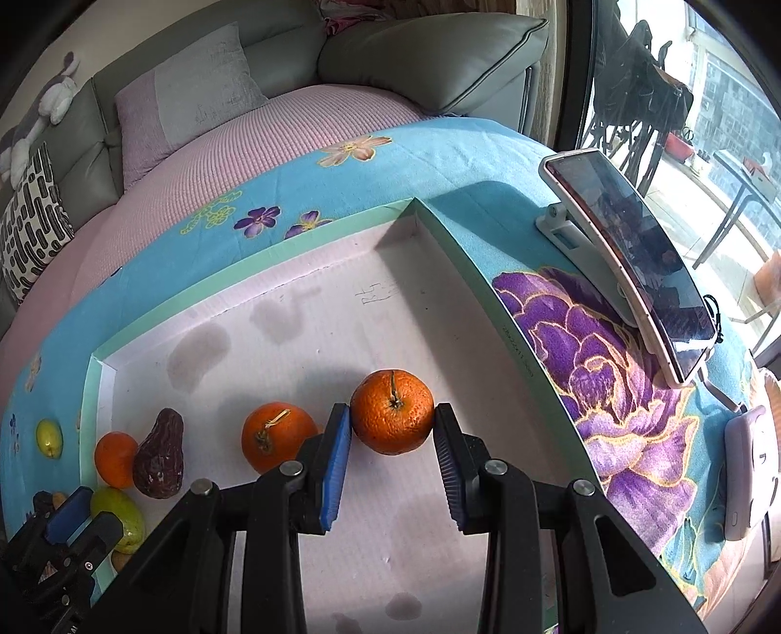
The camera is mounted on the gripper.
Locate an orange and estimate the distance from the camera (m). (392, 412), 0.110 meters
